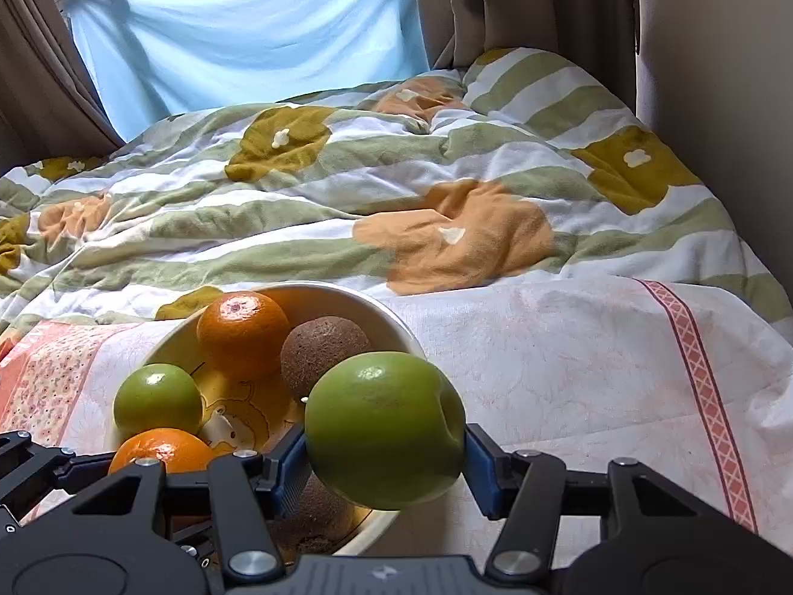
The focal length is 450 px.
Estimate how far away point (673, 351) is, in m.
0.238
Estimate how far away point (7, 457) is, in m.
0.147
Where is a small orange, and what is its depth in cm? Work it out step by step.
Location: (241, 332)
Endpoints: (228, 378), (253, 292)
Span in pixels = √((253 − 228)² + (378 − 292)²) = 90 px
True span ≈ 5.6 cm
Distance = focal length × true span ÷ span in pixels = 450 × 5.6 ÷ 90 = 28.0 cm
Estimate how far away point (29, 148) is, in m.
1.194
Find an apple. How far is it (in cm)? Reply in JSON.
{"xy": [384, 419], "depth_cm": 11.2}
